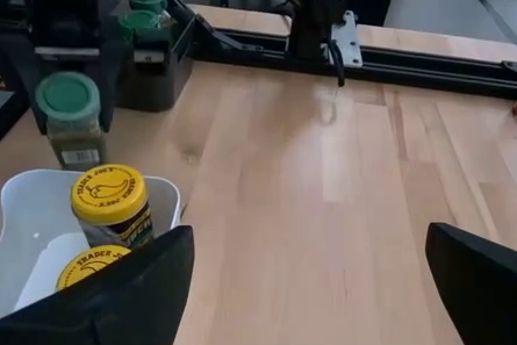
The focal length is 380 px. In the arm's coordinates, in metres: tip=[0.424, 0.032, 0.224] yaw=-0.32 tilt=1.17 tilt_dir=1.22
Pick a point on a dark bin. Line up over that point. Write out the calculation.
Dark bin: at (157, 43)
Spot straight below the gripper: below the image
Error right in the image ≈ -0.121 m
Error up in the image ≈ 0.320 m
Image right, in the arm's axes = (cos(yaw), sin(yaw)) = (cos(-0.32), sin(-0.32)) = (0.949, -0.315)
Image up, in the arm's axes = (-sin(yaw), cos(yaw)) = (0.315, 0.949)
Move = error right * image right + error up * image up = -0.121 * (0.949, -0.315) + 0.320 * (0.315, 0.949) = (-0.014, 0.342) m
Goal = tip + move = (0.424, 0.032) + (-0.014, 0.342) = (0.410, 0.374) m
Distance to move = sqrt((-0.014)^2 + 0.342^2) = 0.342 m
Lined up before the move (within 0.02 m)? 0.342 >= 0.02, so no
